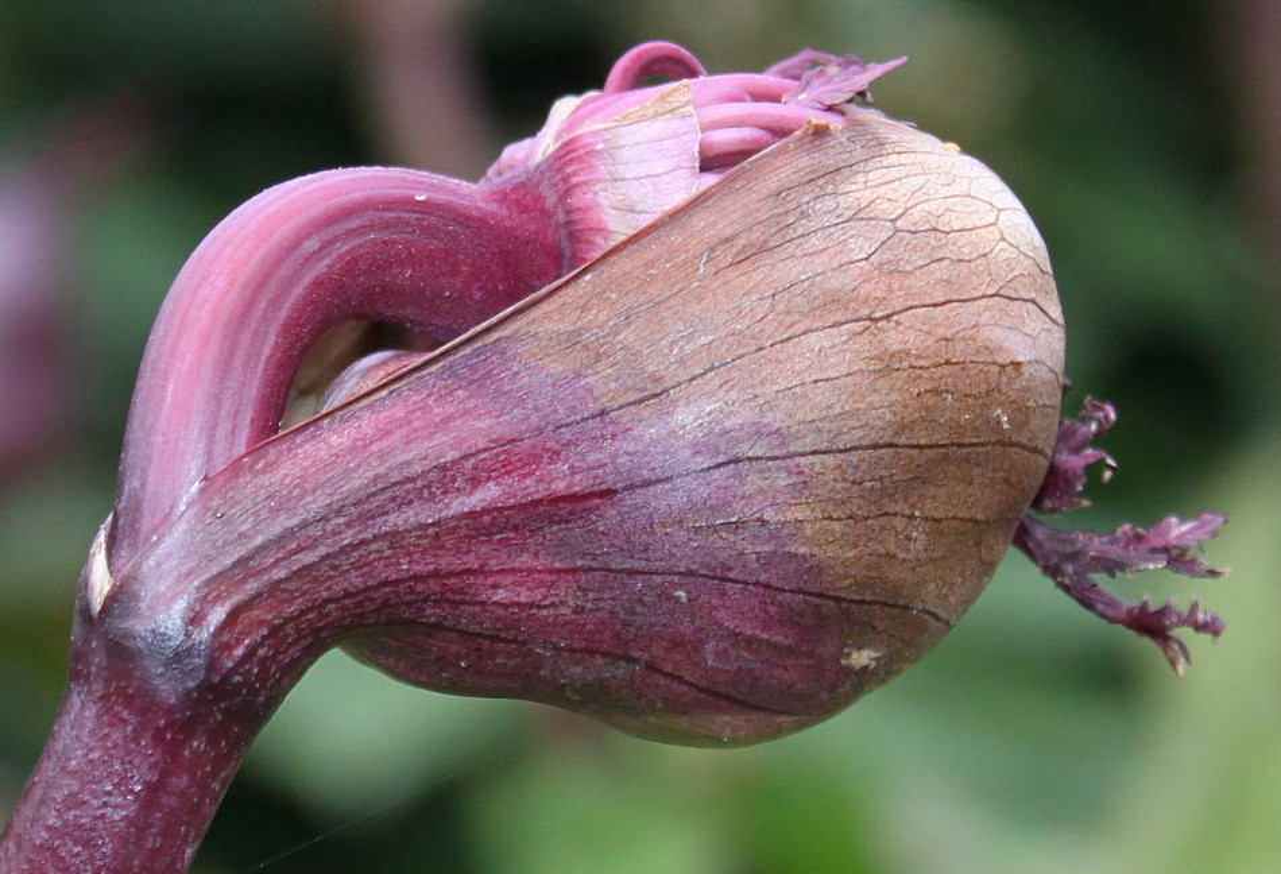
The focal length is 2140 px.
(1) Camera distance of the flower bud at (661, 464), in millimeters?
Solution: Its depth is about 133 mm.
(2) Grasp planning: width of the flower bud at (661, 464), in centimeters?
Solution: Approximately 3.1 cm.
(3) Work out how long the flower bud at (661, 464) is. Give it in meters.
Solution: 0.062 m.
